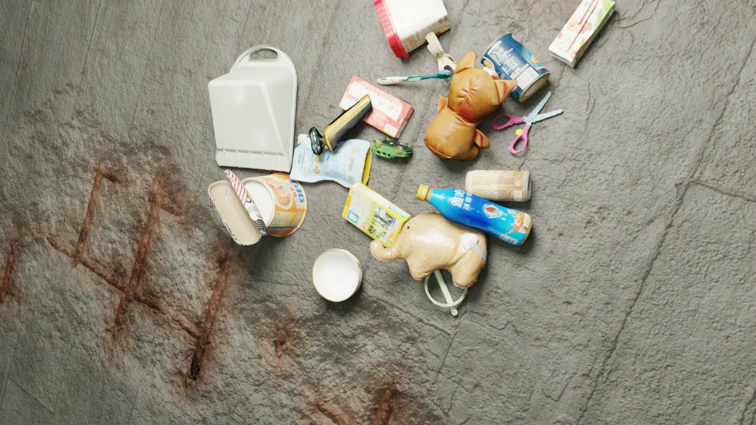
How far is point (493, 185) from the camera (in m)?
1.007
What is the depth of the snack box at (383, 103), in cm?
115.1
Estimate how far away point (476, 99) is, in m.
0.964
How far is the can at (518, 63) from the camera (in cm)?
100.9
